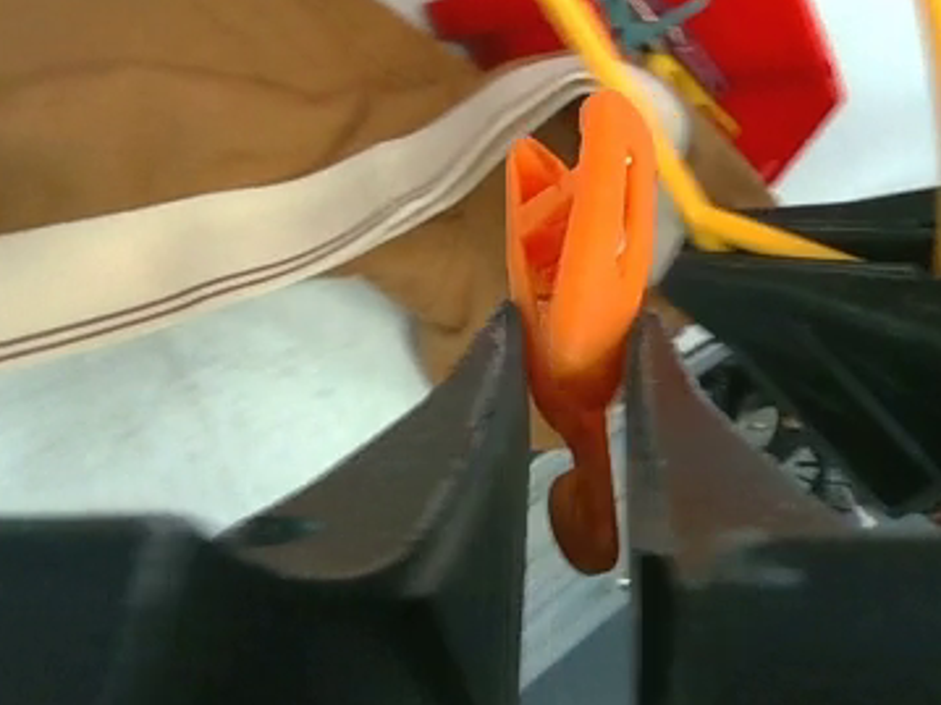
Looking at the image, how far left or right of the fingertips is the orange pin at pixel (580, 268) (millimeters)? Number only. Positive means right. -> -1
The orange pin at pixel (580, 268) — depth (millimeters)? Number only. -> 138
